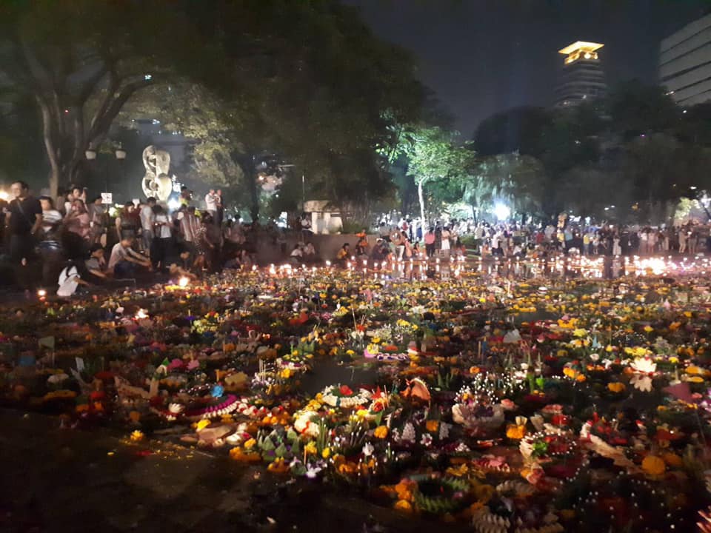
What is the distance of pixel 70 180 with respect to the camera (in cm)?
1733

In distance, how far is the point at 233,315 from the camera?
28.6 feet

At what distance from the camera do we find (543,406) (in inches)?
193

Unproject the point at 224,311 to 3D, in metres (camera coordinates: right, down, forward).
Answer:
(-2.16, 0.74, 9.16)

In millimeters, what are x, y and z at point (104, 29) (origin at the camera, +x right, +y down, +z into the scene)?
(-6752, -6354, 14953)

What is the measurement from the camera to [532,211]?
4550 centimetres

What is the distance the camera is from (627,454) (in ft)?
12.5

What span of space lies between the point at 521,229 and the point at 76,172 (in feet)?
77.2

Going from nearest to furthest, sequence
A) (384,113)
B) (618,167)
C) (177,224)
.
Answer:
1. (177,224)
2. (384,113)
3. (618,167)

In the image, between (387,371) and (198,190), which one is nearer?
(387,371)

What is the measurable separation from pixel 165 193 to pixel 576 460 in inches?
837

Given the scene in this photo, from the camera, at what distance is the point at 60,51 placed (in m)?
16.2

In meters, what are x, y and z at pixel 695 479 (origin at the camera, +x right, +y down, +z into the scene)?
(2.08, 1.30, 3.40)

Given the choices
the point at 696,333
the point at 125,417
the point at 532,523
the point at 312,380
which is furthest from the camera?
the point at 696,333

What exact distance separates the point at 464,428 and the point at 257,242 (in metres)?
16.6

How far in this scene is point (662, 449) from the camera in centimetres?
380

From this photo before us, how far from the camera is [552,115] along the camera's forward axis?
48.7 m

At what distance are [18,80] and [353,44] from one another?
10979 mm

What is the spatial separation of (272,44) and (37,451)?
1687 centimetres

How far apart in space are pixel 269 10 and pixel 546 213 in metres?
33.5

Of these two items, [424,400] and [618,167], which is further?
[618,167]

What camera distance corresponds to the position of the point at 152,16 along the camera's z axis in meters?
14.9

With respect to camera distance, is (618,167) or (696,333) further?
(618,167)
